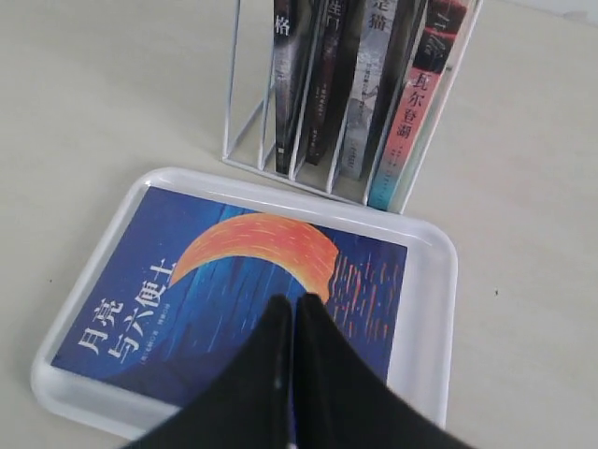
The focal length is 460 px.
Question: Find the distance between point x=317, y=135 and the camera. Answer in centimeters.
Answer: The estimated depth of point x=317, y=135 from the camera is 36.6 cm.

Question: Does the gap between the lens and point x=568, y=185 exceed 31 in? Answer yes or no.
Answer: no

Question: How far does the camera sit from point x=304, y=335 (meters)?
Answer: Seen from the camera, point x=304, y=335 lies at a depth of 0.096 m.

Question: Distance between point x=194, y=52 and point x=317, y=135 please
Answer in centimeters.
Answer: A string stretched from point x=194, y=52 to point x=317, y=135 would measure 20.6 cm.

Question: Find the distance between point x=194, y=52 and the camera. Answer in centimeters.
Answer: Point x=194, y=52 lies at roughly 49.1 cm from the camera.

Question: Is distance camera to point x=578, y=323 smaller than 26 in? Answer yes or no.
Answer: yes

